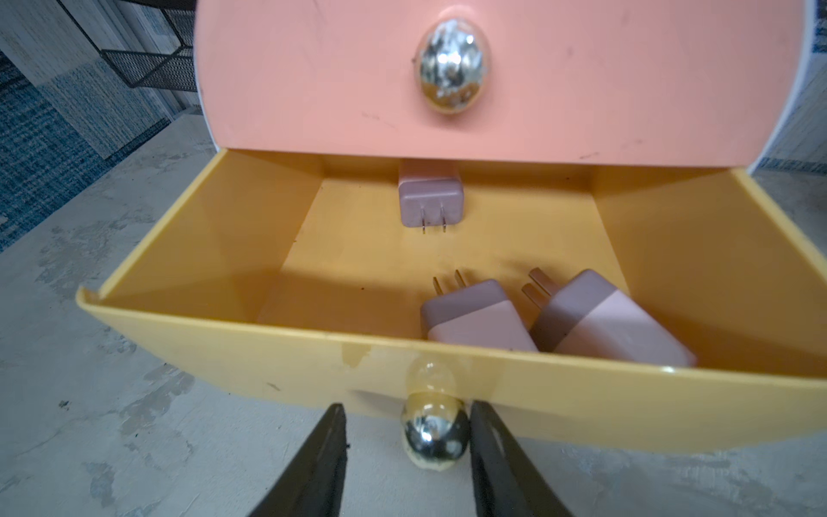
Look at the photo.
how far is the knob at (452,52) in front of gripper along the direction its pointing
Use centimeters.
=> 3.2
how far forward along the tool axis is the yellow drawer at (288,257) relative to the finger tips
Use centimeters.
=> 11.0
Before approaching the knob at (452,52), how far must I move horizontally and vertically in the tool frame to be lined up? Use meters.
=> right 0.011, then up 0.099
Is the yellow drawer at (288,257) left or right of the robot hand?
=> left
